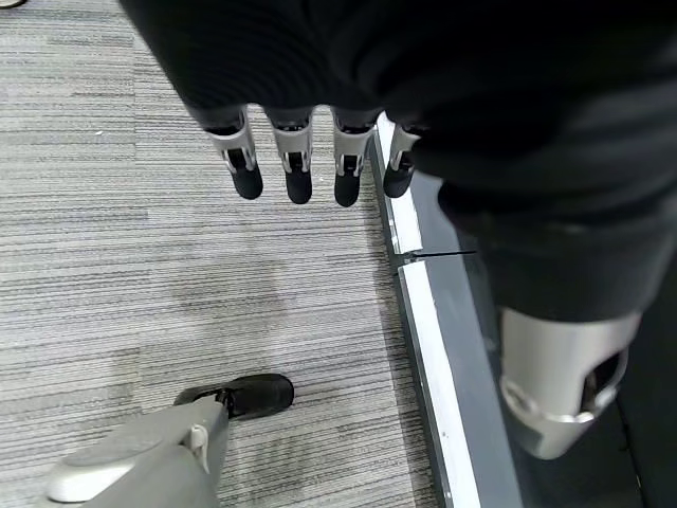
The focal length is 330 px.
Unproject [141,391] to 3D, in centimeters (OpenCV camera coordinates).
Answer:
(-32.0, 18.5, 52.1)

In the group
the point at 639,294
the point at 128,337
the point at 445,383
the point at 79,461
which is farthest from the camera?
the point at 128,337

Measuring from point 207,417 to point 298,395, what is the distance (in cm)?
27.6

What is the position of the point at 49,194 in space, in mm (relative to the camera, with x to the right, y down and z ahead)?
(-499, -133, 558)

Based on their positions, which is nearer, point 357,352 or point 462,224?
point 462,224

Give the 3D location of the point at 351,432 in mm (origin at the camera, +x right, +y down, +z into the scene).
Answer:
(11, 280, 582)

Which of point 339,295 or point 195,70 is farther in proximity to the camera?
point 339,295

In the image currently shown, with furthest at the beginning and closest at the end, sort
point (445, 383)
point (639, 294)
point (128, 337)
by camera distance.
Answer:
point (128, 337), point (445, 383), point (639, 294)

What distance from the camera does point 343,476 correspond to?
562mm

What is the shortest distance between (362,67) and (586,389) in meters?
0.077

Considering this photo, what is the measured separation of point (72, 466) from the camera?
221 millimetres

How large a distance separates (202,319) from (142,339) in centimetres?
9.4

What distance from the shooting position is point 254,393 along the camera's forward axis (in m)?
0.536

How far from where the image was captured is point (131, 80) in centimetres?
64.3

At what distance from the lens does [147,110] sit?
2.086 ft

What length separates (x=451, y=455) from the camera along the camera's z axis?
460 millimetres

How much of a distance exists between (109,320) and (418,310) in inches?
19.36

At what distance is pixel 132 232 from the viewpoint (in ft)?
1.888

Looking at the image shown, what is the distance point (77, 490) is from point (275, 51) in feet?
0.902

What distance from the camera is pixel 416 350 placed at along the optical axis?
0.496m

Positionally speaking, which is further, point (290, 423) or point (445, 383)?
point (290, 423)

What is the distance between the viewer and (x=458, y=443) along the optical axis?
0.463 meters

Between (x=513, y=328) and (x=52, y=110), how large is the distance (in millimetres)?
827
